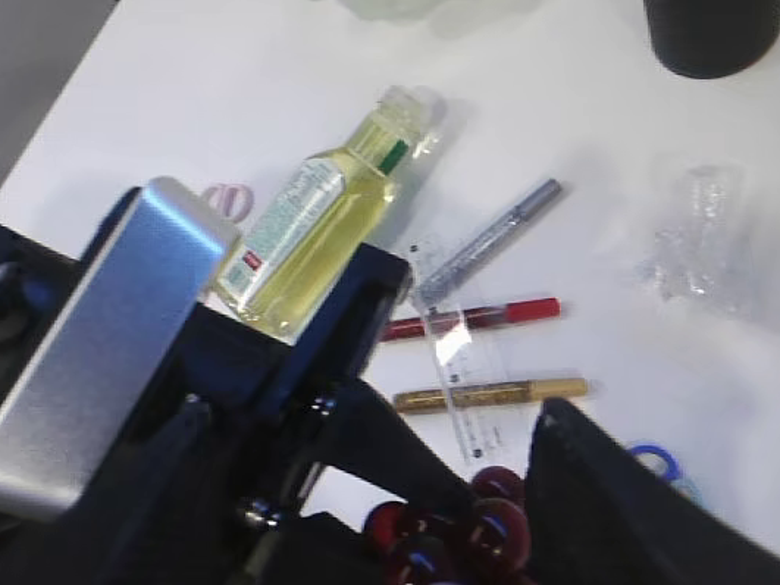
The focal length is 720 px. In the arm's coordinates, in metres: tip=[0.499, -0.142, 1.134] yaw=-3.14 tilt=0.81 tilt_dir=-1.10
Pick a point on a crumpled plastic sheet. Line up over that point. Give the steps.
Crumpled plastic sheet: pixel (697, 238)
Where the gripper would land: (615, 455)
Offset right in the image ≈ 0.060 m
Offset up in the image ≈ 0.130 m
Image right, in the arm's axes = (cos(yaw), sin(yaw)) = (cos(-3.14), sin(-3.14)) = (-1.000, -0.002)
Image up, in the arm's axes = (-sin(yaw), cos(yaw)) = (0.002, -1.000)
Move = offset right × image right + offset up × image up = 0.060 × (-1.000, -0.002) + 0.130 × (0.002, -1.000) = (-0.060, -0.130) m
Target = tip + move = (0.499, -0.142) + (-0.060, -0.130) = (0.439, -0.272) m
Distance to move = √((-0.060)² + (-0.130)²) = 0.143 m
Lined up before moving (within 0.02 m)? 0.143 ≥ 0.02, so no
